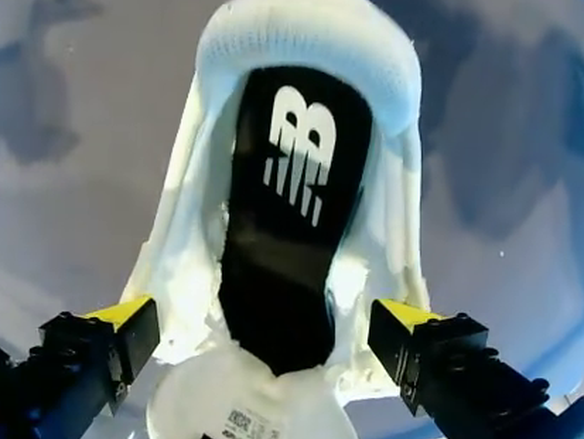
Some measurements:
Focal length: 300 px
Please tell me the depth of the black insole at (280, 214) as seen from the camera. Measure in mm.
137 mm
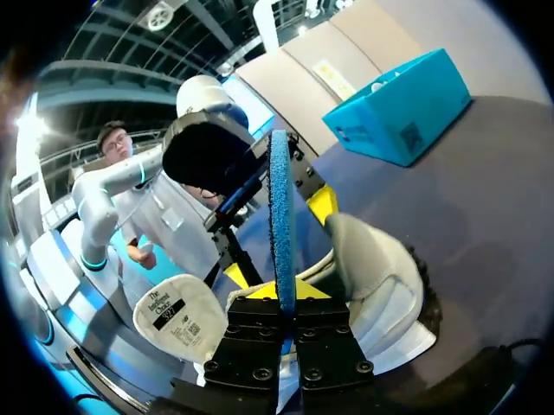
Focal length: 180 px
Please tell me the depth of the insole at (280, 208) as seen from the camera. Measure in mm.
66 mm
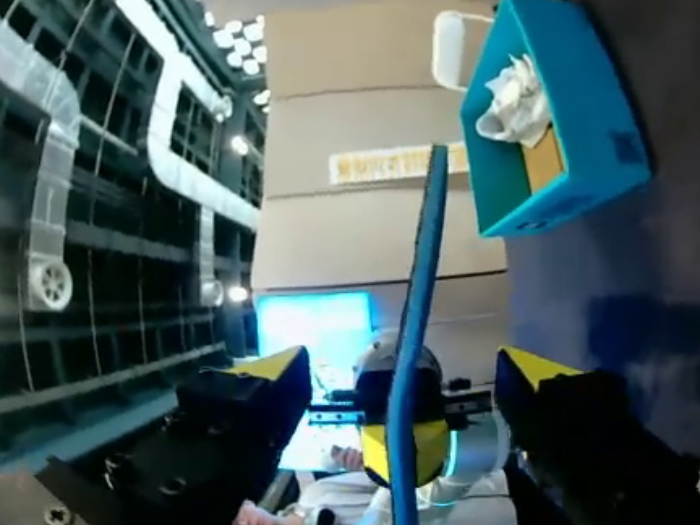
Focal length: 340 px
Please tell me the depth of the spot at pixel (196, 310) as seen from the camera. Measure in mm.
6574 mm
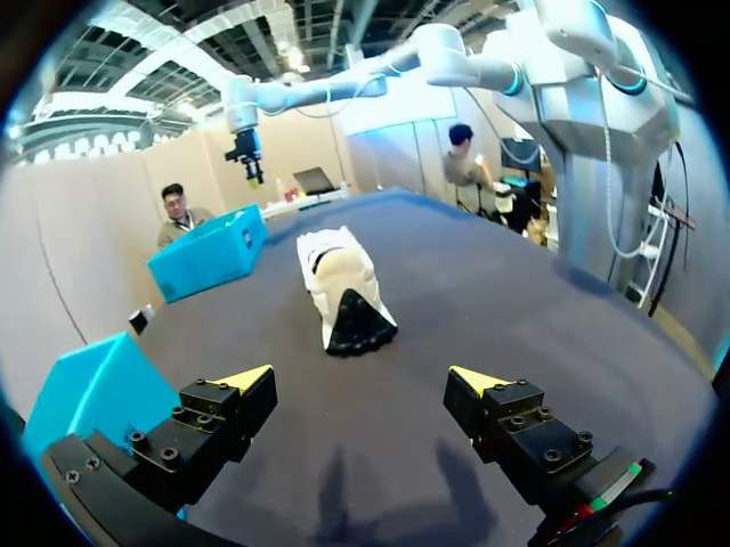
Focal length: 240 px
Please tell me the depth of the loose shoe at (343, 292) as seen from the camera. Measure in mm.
246 mm
